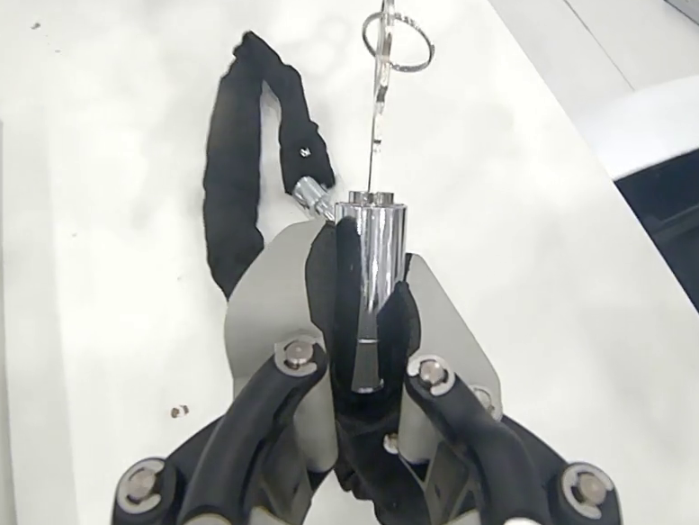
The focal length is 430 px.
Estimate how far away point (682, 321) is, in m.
0.237
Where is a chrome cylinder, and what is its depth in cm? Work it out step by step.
Position in the image: (379, 218)
Edge pixels: (371, 192), (371, 392)
Apparent size = 392 - 192 = 200 px
Physical size ≈ 5.3 cm
Distance = focal length * physical size / apparent size = 430 * 5.3 / 200 = 11.4 cm
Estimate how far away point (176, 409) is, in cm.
22.6
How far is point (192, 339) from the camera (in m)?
0.240
